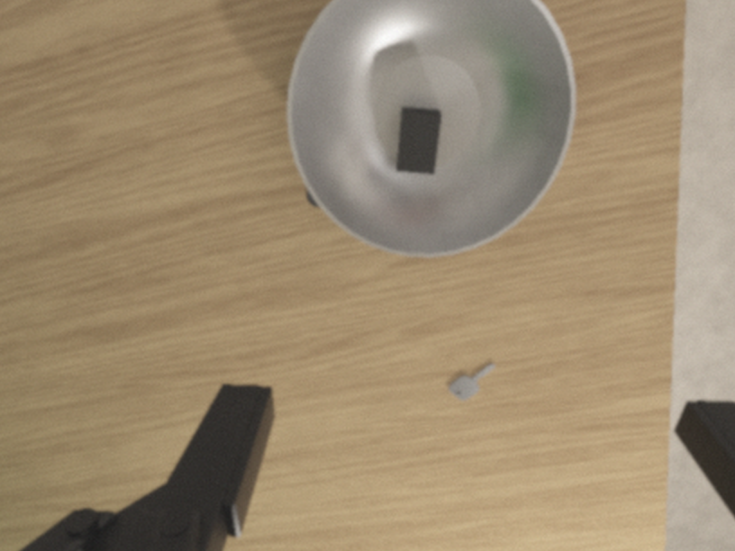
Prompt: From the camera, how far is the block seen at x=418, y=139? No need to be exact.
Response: 37 cm

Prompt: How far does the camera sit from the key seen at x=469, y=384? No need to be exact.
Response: 49 cm

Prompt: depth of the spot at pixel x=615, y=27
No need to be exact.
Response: 35 cm

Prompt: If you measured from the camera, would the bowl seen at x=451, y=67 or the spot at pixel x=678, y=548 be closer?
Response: the bowl seen at x=451, y=67

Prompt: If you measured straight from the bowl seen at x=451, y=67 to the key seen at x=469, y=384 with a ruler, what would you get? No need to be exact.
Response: 29 cm

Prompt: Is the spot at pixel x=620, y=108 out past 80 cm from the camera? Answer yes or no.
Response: no

